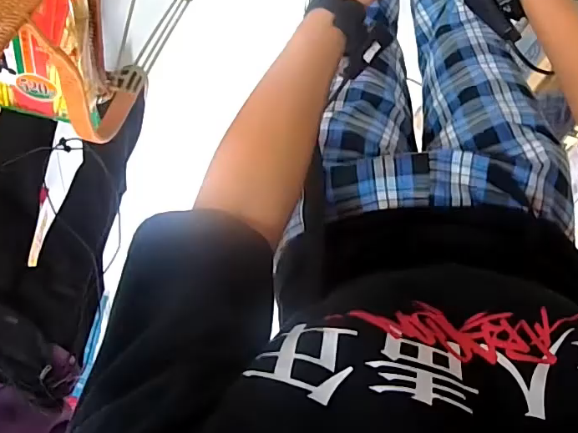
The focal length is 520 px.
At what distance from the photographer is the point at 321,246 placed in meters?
0.539

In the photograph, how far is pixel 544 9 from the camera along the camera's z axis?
42.0 centimetres

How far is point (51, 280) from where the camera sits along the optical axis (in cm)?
106.4

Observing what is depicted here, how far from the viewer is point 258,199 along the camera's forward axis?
42.2 centimetres

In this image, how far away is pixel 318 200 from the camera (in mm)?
581

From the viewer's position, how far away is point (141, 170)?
1.609 metres

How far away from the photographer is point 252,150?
428 mm

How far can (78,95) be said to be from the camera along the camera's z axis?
74.5 centimetres

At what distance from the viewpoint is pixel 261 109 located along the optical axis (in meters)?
0.439
